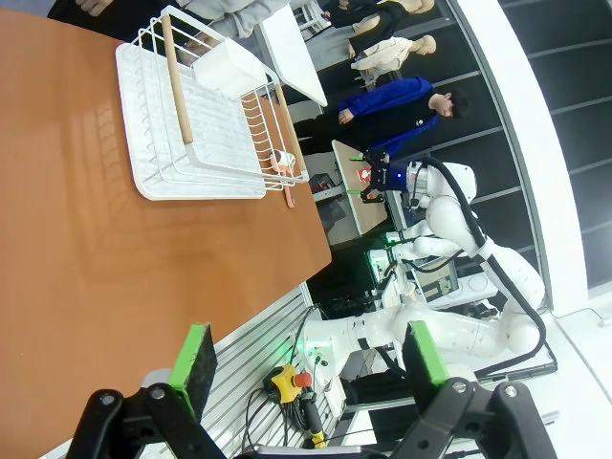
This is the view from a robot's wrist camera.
the table at pixel column 85, row 268 z-depth:
0.37 m
depth excess of point column 322, row 168 over point column 73, row 130:
2.16 m
point column 587, row 295 camera depth:
3.14 m
point column 141, row 301 distance from viewpoint:
0.44 m
point-to-point distance the table at pixel column 85, row 268–point column 340, row 26:
2.94 m
point column 322, row 168 distance from point column 141, row 301:
2.22 m
depth at point column 563, row 13:
2.66 m
